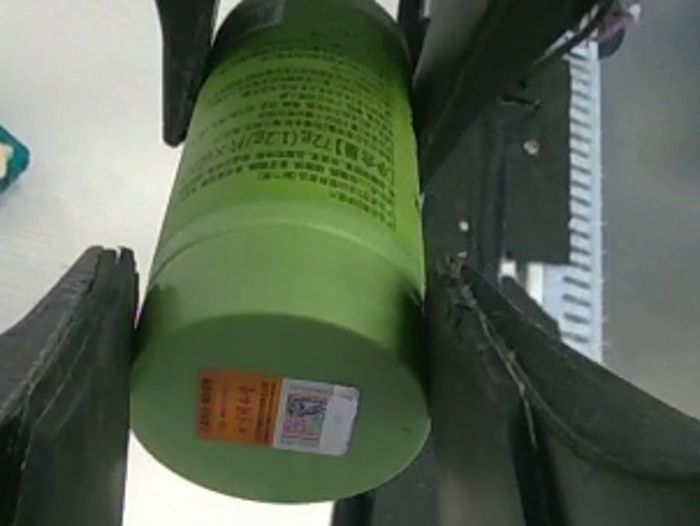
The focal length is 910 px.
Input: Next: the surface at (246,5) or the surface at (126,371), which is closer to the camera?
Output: The surface at (126,371).
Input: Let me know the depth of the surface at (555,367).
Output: 98 millimeters.
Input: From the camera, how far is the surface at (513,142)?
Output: 548 millimeters.
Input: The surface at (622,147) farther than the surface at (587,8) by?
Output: 415 millimeters.
